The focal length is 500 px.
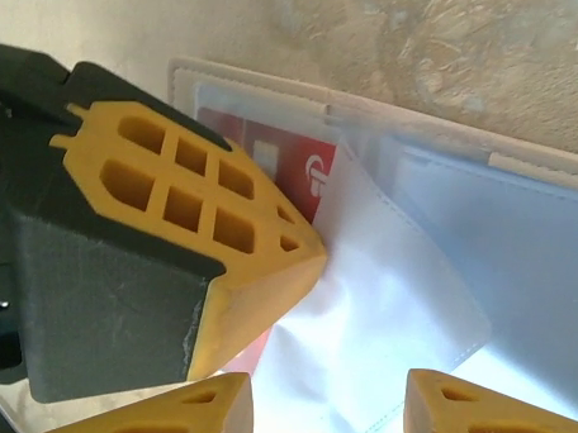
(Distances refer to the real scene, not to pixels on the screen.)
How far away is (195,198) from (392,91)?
4.9 cm

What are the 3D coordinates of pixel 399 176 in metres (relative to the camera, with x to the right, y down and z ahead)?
(0.026, -0.009, 0.113)

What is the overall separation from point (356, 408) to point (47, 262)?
8.8 centimetres

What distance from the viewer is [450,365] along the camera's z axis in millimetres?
111

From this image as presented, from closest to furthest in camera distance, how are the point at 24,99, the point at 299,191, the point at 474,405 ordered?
the point at 474,405
the point at 24,99
the point at 299,191

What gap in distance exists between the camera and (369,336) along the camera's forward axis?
12.5 centimetres

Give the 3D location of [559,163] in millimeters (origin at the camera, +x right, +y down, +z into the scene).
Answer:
(50, -10, 89)

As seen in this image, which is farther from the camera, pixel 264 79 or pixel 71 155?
pixel 264 79

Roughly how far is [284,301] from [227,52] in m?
0.074

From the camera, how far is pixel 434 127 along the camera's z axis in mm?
105

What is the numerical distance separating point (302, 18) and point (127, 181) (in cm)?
5.9

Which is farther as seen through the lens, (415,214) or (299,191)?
(299,191)

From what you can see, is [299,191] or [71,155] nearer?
[71,155]

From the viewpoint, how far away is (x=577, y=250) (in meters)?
0.090

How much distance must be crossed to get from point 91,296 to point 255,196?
44 mm

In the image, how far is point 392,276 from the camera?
0.116 meters

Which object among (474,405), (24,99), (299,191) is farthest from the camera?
(299,191)

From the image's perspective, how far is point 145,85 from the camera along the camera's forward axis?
6.94 inches

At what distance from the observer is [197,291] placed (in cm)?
9.4

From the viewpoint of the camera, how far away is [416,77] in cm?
10.5

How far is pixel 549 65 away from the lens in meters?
0.086

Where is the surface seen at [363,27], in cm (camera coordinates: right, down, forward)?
(1.7, -4.3, 11.1)

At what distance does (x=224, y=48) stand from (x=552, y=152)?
9.4cm
